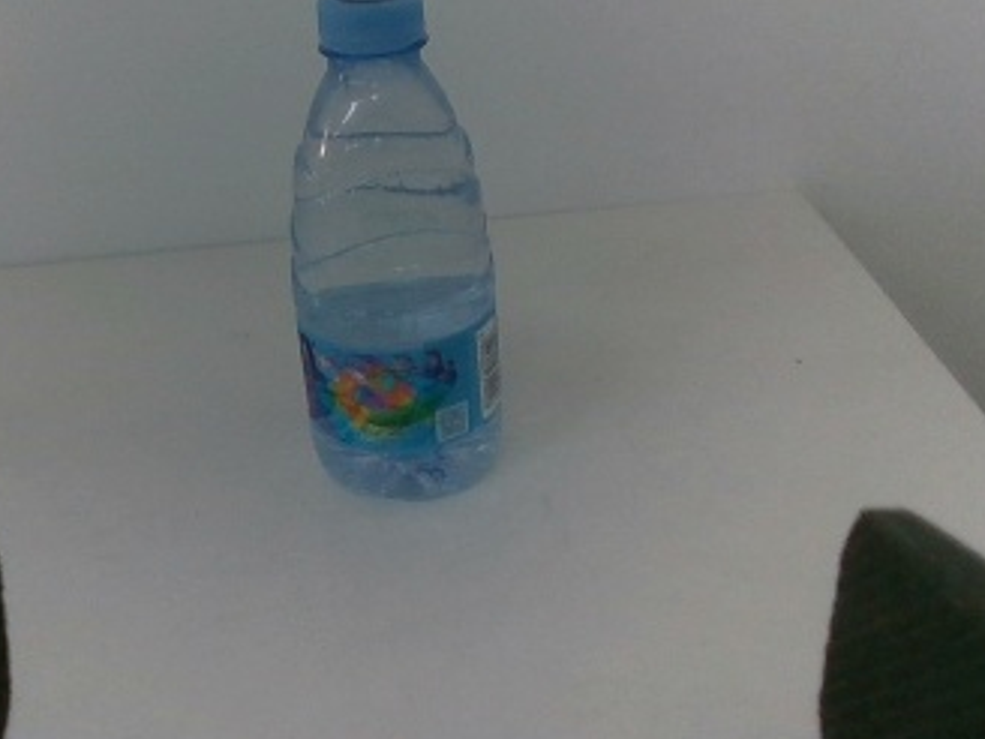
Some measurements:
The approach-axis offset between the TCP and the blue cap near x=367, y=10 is 29 centimetres.
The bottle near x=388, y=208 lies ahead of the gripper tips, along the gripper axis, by 28 centimetres.
